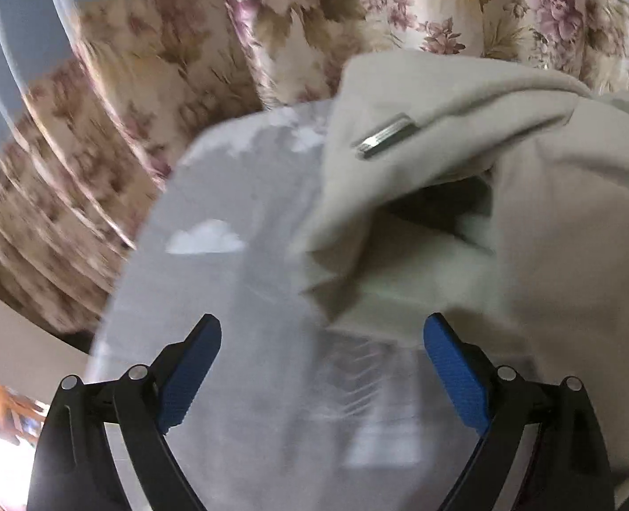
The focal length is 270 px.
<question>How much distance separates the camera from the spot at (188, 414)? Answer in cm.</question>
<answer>about 12.7cm</answer>
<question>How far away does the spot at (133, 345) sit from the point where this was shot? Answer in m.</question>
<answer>about 0.163m</answer>
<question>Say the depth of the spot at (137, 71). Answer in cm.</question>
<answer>about 23.3cm</answer>
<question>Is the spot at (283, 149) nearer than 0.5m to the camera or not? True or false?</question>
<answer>true</answer>
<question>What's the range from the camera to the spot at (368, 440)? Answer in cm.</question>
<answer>about 10.3cm</answer>
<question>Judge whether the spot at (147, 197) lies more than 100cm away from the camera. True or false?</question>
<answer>false</answer>
